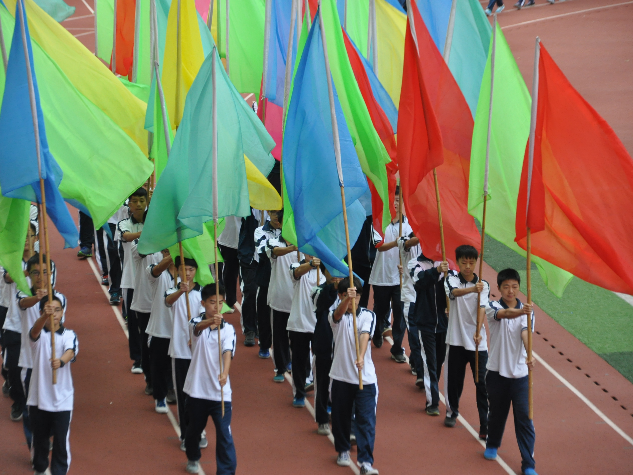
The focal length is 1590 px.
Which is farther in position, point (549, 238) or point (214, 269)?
point (214, 269)

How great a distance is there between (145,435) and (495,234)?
13.3 feet

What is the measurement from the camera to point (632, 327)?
22.3 meters

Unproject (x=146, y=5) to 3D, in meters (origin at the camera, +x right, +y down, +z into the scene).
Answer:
(-2.45, -3.34, 22.84)

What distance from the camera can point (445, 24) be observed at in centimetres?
1934

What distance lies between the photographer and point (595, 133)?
14274 mm

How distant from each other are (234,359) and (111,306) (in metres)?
3.26

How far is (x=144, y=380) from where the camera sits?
60.2 ft

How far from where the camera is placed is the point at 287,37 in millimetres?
21279

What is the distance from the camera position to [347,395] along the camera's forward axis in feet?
48.8

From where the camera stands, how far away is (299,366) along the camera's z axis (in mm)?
17312

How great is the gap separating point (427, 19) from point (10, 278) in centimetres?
654

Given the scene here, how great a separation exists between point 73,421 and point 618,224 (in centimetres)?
613

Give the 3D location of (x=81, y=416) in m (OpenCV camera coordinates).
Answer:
(-2.49, 1.89, 16.75)

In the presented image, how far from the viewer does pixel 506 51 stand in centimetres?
1563

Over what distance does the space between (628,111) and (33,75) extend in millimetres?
29692

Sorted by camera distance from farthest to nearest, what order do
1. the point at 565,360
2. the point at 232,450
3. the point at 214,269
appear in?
1. the point at 565,360
2. the point at 214,269
3. the point at 232,450

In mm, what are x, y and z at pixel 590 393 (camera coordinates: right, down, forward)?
(3211, 1824, 18614)

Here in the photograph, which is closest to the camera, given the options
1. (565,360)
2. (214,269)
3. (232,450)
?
(232,450)

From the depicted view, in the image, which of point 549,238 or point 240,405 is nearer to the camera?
point 549,238

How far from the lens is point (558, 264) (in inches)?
571

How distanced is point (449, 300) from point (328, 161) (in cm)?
240
